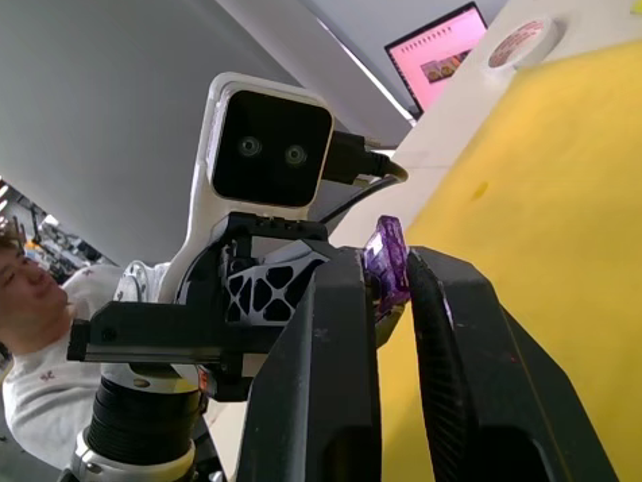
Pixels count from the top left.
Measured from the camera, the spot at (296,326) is 74 millimetres away.
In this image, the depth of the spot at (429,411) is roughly 74 millimetres.
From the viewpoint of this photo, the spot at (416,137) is 726 millimetres away.
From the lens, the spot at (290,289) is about 148 millimetres away.
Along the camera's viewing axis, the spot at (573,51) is 562 millimetres out.
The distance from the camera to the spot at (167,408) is 294 millimetres.
